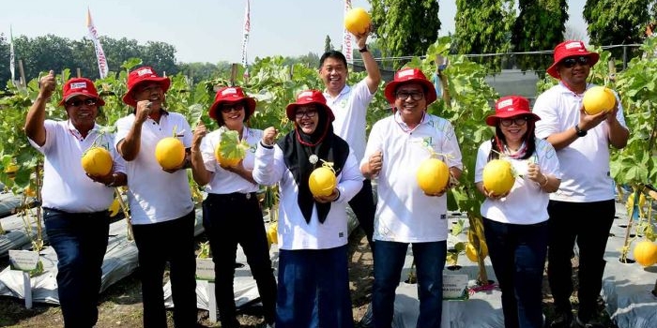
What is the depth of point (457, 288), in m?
3.684
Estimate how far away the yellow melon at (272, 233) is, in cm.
603.1
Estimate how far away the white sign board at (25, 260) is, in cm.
512.5
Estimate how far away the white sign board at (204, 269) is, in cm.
451.2
